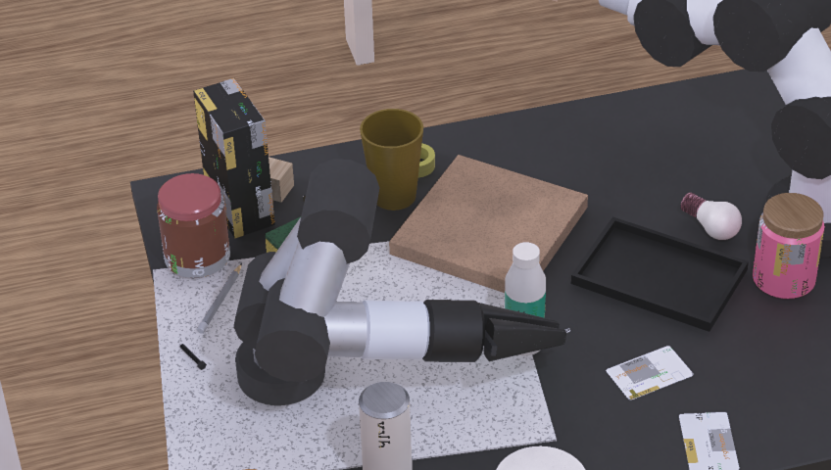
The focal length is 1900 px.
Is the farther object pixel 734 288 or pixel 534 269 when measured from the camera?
pixel 734 288

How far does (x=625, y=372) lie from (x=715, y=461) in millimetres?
163

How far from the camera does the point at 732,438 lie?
6.881 ft

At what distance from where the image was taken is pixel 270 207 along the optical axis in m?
2.361

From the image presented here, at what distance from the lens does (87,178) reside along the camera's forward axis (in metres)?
3.800

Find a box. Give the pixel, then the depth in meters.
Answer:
[235, 155], 2.284 meters

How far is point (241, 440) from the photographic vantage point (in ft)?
6.919

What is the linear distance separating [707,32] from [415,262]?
1.488 ft

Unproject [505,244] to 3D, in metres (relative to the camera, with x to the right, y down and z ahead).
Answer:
(0.109, 0.011, 2.310)

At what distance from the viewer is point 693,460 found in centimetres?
207.4

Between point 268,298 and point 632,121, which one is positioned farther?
point 632,121

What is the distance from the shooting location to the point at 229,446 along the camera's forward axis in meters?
2.103

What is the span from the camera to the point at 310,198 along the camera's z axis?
1.984 meters

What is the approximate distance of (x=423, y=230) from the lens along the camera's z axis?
7.651 ft

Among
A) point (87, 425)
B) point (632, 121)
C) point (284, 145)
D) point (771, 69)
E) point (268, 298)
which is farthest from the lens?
point (284, 145)

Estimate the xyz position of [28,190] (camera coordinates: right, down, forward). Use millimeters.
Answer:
(-768, -89, 3777)

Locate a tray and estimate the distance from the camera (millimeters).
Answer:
[659,273], 2296 millimeters

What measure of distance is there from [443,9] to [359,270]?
1.983 meters

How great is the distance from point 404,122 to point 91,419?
1.172m
